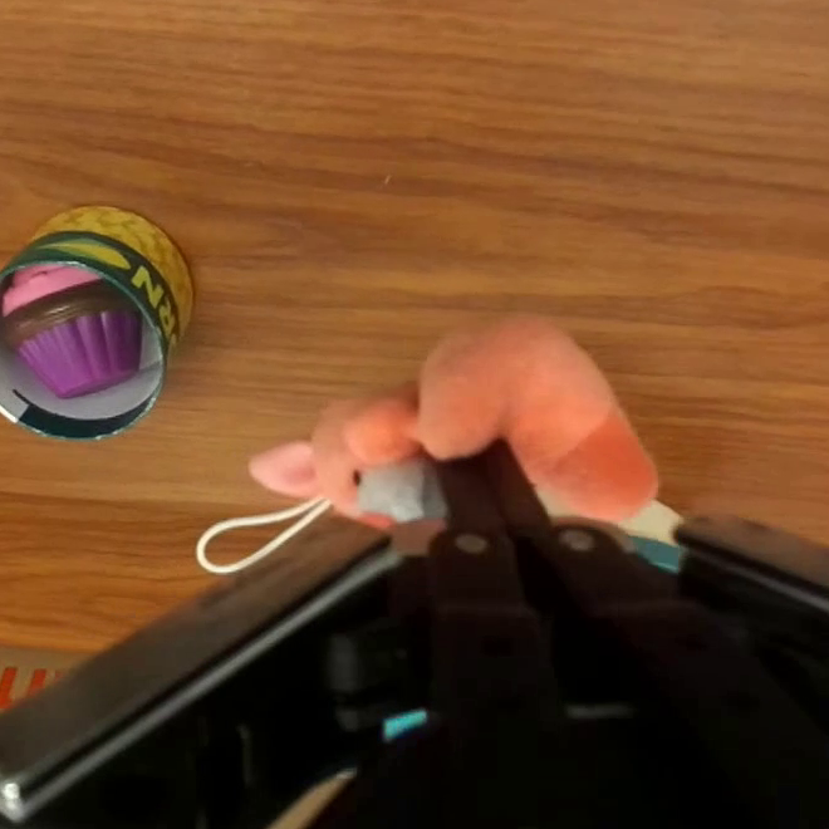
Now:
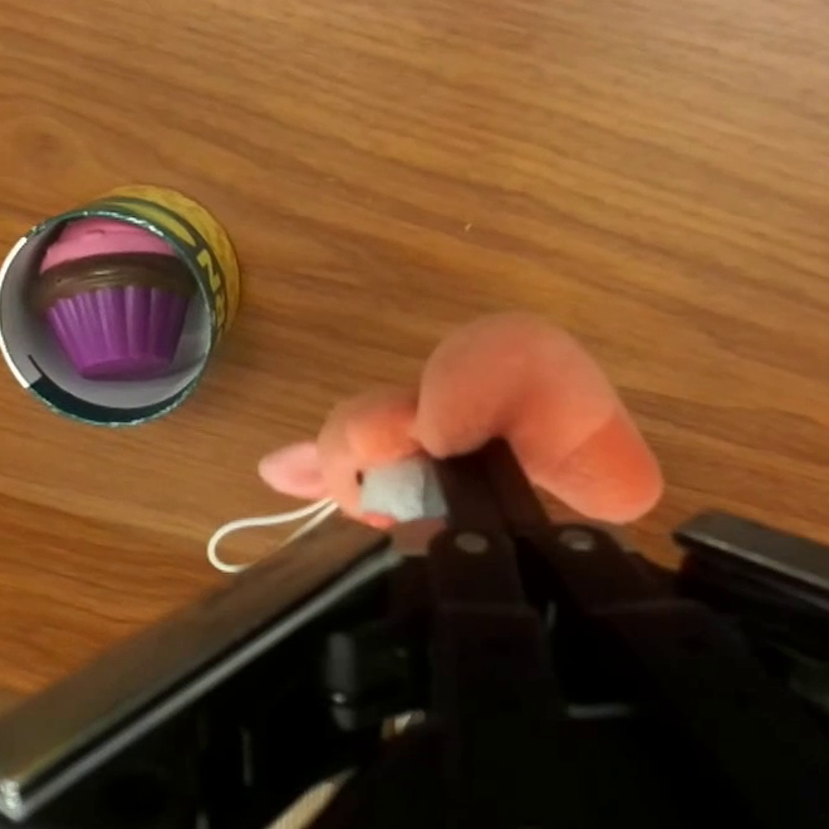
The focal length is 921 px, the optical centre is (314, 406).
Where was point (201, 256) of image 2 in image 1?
[137, 277]
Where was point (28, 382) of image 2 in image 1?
[16, 416]
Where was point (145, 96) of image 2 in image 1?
[59, 125]
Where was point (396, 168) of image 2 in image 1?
[306, 141]
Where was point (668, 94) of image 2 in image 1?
[549, 14]
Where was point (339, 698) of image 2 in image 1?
moved
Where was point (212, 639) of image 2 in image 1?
on the gripper
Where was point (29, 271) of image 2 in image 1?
out of view
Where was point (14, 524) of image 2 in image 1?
[52, 518]
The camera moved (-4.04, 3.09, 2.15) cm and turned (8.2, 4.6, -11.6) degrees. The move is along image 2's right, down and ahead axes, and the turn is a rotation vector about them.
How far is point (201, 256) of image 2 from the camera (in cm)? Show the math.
In image 1: (137, 277)
Lens distortion: small
With the camera's turn undone = (137, 277) rotated by (-8.2, -4.6, 11.6) degrees = (79, 367)
Disparity in x = 79 - 201 = -122 px
Pixels from centre = 79 - 314 = -235 px
Depth = (focal length × move right - pixels from centre × move ahead) / disparity = (921 × (-4.04) - (-235) × 2.15) / (-122) = (-3720.84 - (-505.25)) / (-122) = -3215.59 / (-122) = 26.4 cm
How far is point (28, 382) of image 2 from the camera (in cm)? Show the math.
In image 1: (16, 416)
Lens distortion: small
With the camera's turn undone = (16, 416) rotated by (-8.2, -4.6, 11.6) degrees = (-79, 480)
Disparity in x = -79 - 28 = -107 px
Pixels from centre = -79 - 314 = -393 px
Depth = (focal length × move right - pixels from centre × move ahead) / disparity = (921 × (-4.04) - (-393) × 2.15) / (-107) = (-3720.84 - (-844.95)) / (-107) = -2875.89 / (-107) = 26.9 cm
